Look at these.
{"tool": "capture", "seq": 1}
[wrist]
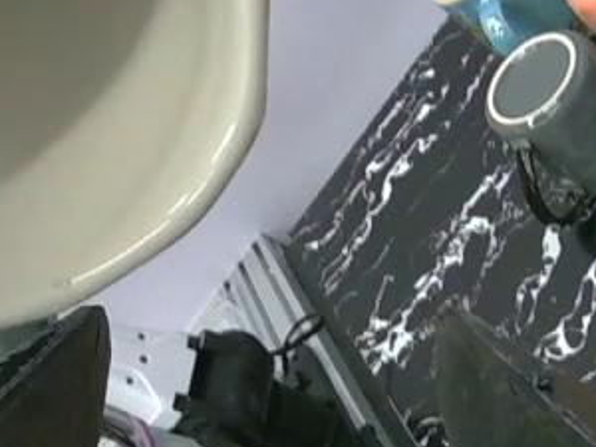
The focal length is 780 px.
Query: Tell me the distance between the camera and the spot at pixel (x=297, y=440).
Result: Around 62.0 cm.
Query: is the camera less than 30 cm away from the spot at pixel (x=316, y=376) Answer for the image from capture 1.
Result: Nope.
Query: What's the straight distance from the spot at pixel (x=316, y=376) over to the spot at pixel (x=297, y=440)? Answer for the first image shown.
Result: Around 9.0 cm.
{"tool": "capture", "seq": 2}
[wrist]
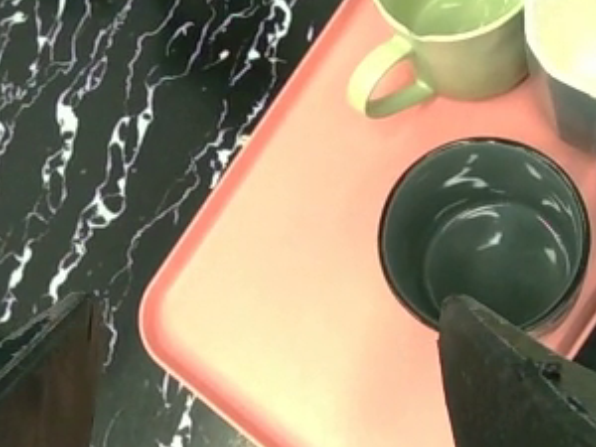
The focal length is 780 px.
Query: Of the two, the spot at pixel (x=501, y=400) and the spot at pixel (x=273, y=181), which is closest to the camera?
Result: The spot at pixel (x=501, y=400).
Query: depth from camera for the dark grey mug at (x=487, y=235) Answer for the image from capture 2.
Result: Around 41.1 cm.
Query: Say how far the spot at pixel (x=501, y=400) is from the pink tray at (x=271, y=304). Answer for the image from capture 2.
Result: Around 34.8 cm.
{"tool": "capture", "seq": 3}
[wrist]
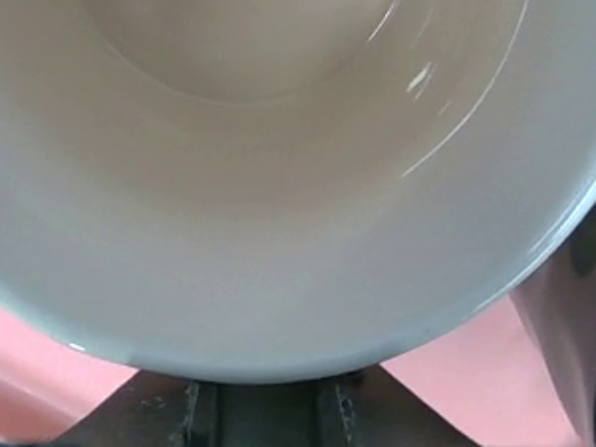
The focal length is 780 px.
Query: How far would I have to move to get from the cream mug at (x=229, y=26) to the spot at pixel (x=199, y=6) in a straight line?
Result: Around 0.7 cm.
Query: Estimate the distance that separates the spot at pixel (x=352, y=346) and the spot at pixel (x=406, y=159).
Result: Around 2.9 cm.
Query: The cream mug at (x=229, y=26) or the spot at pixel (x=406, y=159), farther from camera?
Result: The cream mug at (x=229, y=26).
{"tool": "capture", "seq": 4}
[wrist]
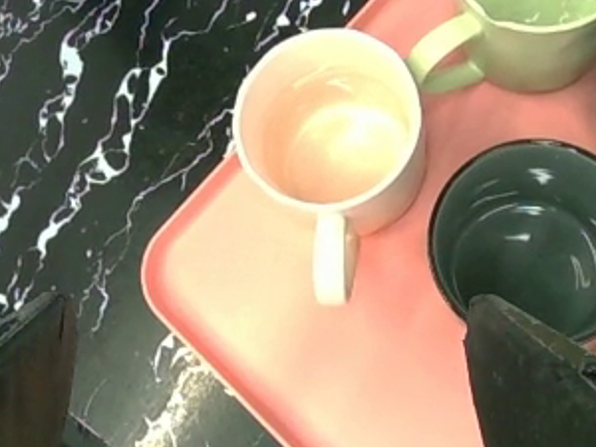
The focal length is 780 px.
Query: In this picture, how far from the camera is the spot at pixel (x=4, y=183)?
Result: Around 48.9 cm.
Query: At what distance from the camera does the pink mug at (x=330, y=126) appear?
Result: Around 44.8 cm.
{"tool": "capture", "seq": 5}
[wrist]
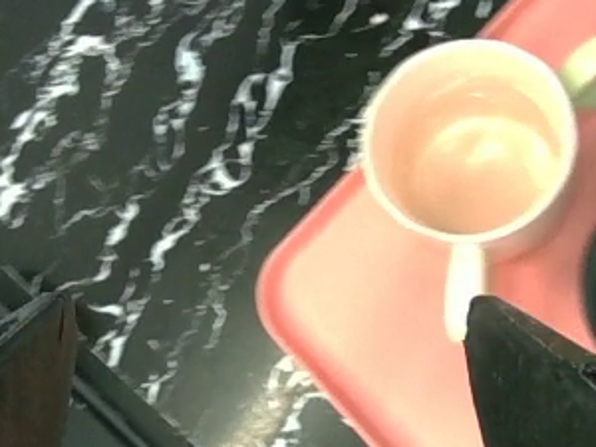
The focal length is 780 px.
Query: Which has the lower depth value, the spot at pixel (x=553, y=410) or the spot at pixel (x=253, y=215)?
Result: The spot at pixel (x=553, y=410).
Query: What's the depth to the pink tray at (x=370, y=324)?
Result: Around 41.2 cm.
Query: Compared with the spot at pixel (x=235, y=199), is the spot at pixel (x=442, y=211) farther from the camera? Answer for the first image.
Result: Nope.
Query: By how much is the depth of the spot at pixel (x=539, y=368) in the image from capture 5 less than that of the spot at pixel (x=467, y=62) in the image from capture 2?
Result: 28.0 cm.
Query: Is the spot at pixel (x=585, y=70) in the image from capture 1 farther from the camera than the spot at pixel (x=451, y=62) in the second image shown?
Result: Yep.
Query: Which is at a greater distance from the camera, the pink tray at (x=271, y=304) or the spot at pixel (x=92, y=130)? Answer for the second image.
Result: The spot at pixel (x=92, y=130).
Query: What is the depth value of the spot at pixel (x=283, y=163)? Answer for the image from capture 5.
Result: Around 45.1 cm.
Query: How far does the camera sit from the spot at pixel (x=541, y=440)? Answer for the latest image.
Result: Around 10.9 cm.
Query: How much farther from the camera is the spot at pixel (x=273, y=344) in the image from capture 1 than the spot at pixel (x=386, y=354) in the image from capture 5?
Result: 38.8 cm.
